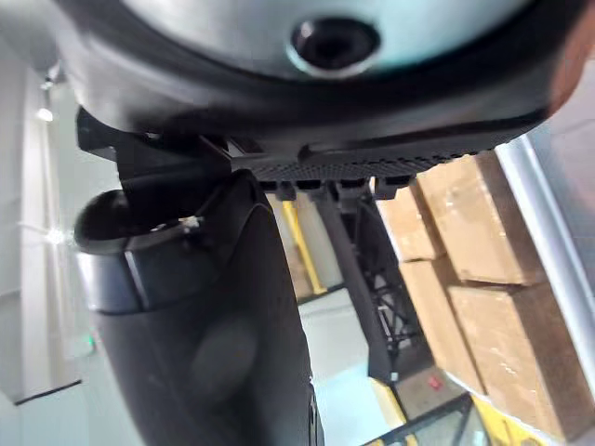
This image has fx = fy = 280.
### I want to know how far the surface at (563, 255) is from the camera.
Roughly 11.7 inches from the viewpoint.

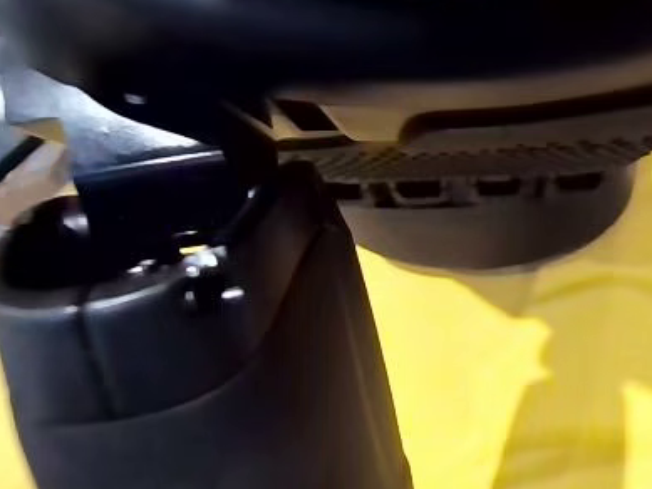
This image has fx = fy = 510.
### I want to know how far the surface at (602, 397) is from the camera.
Roughly 4.8 inches from the viewpoint.

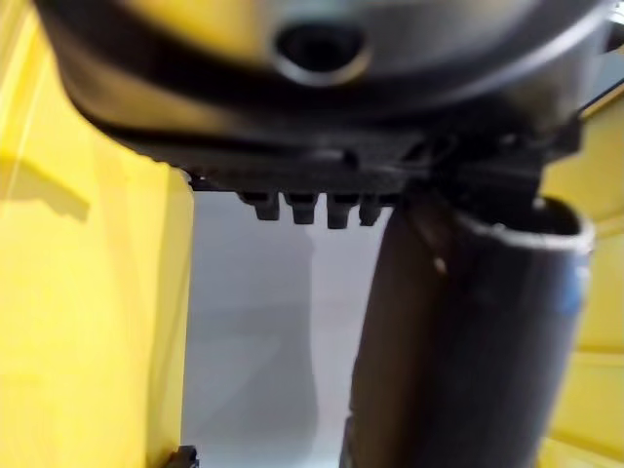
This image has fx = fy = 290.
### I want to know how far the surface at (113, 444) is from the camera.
Roughly 5.7 inches from the viewpoint.

